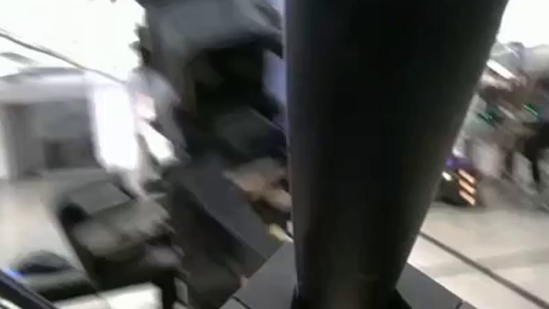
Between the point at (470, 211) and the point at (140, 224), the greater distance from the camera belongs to the point at (470, 211).
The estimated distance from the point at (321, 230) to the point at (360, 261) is 8 mm.
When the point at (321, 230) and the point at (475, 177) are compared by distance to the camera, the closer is the point at (321, 230).
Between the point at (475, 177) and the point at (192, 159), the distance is 4916 mm.
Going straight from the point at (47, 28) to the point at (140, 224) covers 5198 mm.
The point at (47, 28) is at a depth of 4732 mm.
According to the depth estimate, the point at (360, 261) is 64 mm from the camera.
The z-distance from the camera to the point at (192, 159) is 213 mm.
